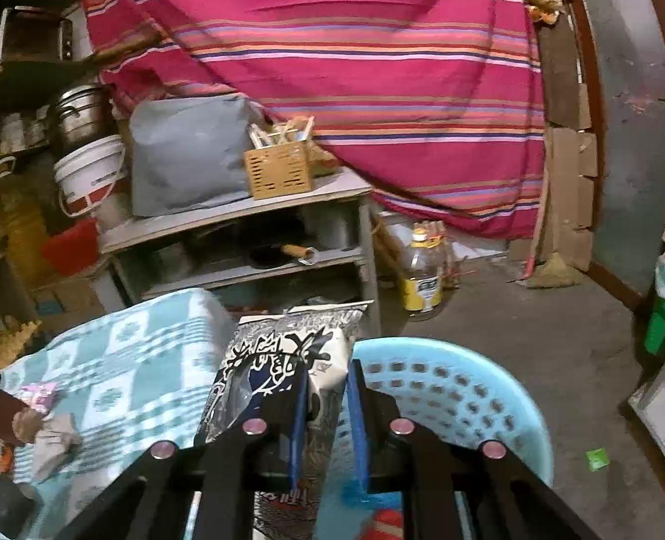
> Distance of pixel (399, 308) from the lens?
about 1174 mm
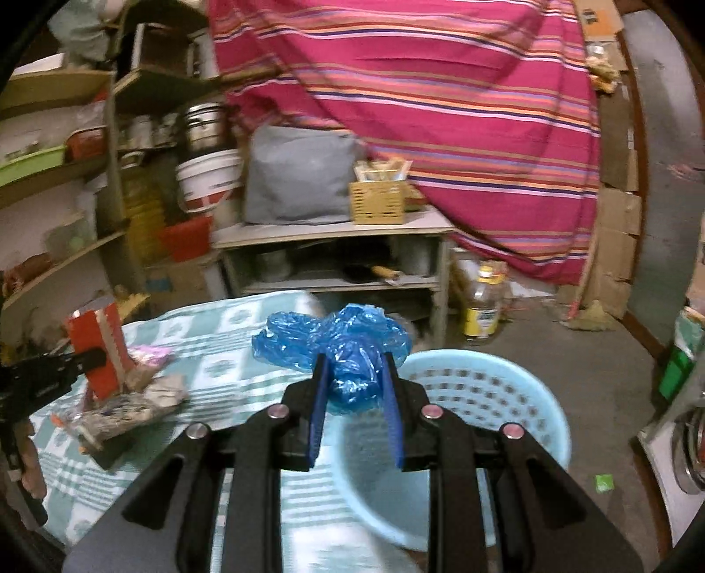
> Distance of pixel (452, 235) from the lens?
about 1141 mm
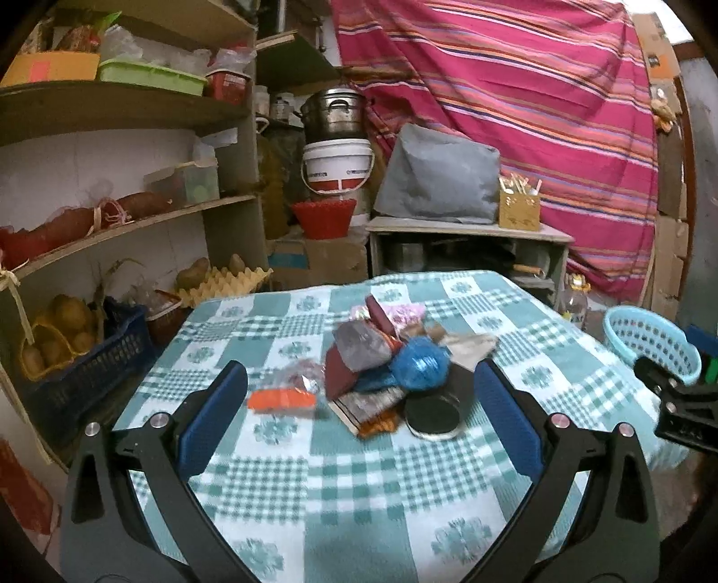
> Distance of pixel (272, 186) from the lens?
about 999 mm
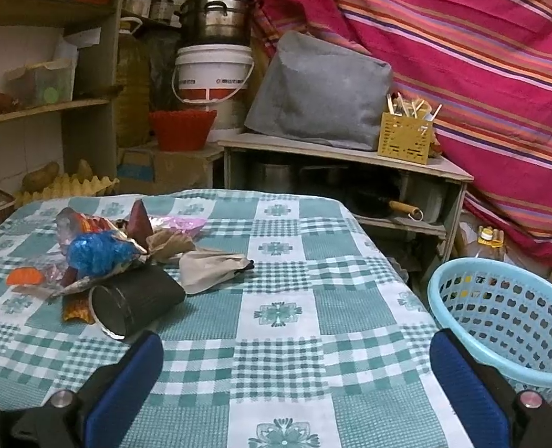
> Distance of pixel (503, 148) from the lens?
about 1038 mm
